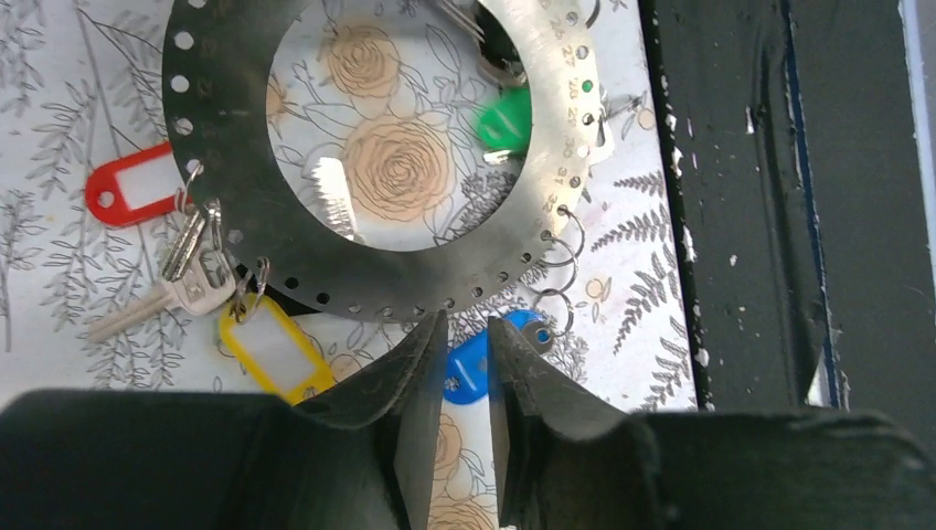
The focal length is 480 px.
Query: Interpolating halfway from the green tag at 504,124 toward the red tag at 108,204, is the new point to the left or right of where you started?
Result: Left
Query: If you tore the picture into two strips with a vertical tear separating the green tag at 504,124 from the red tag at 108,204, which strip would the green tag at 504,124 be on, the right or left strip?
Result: Right
